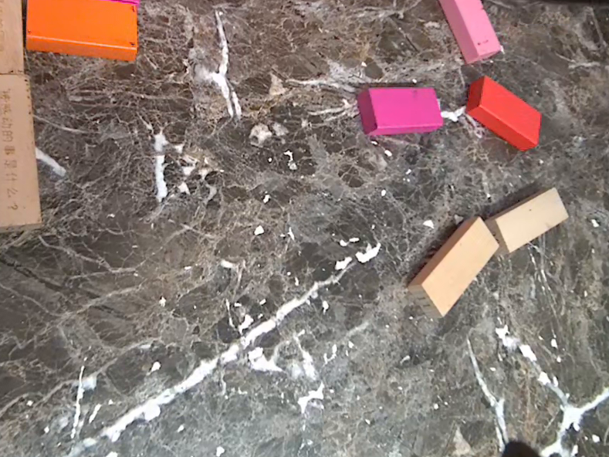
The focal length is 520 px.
Operator: What's the spatial distance between the spot at pixel (245, 377) and the spot at pixel (342, 207)?
[A] 4.7 inches [B] 2.4 inches [C] 9.4 inches
Robot: [A] 4.7 inches
Operator: Between the spot at pixel (383, 134) and the spot at pixel (171, 279), how far is it?
[A] 3.8 inches [B] 7.2 inches [C] 13.9 inches [D] 26.7 inches
Robot: [B] 7.2 inches
Operator: Tell me the distance between the camera and the spot at pixel (171, 279).
[A] 11.2 inches [B] 22.2 inches
Robot: [A] 11.2 inches
